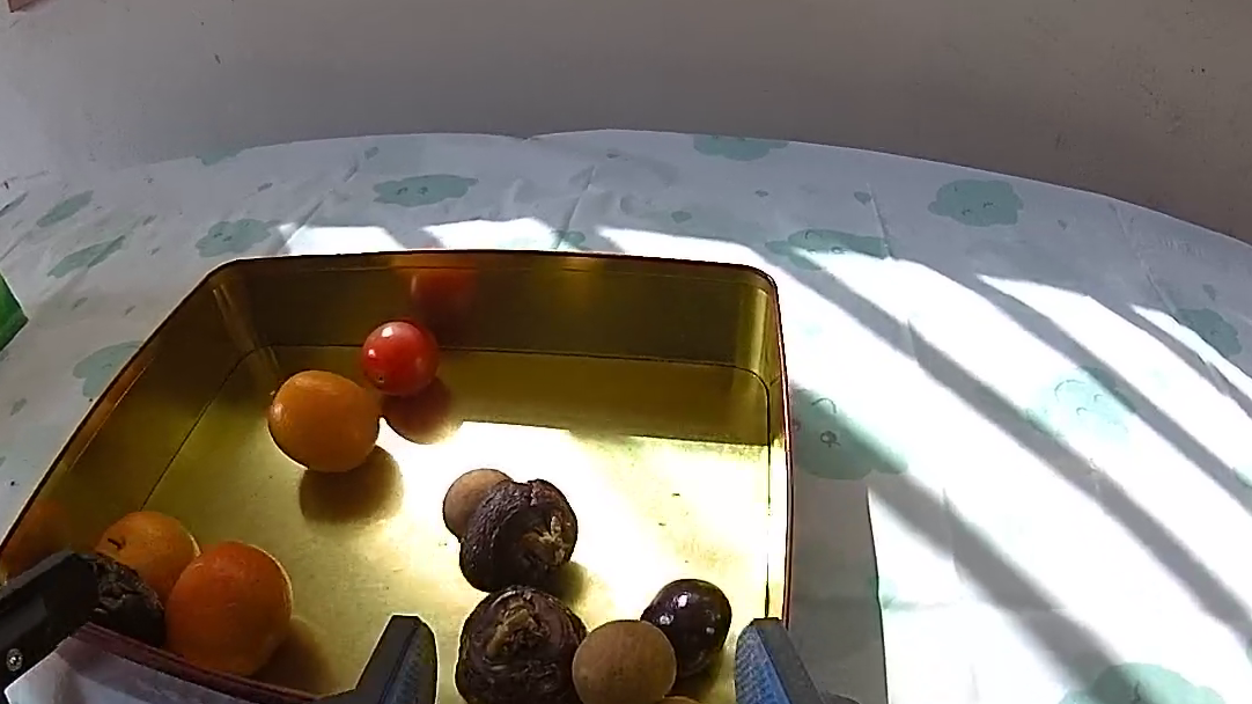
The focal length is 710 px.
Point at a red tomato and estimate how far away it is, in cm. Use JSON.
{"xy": [398, 357], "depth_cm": 26.2}
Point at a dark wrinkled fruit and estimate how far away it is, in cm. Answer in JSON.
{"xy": [520, 638], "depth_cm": 17.3}
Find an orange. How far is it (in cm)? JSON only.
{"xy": [230, 602], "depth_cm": 17.6}
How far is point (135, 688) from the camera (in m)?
0.192
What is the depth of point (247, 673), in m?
0.182
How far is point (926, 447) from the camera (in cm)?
24.3
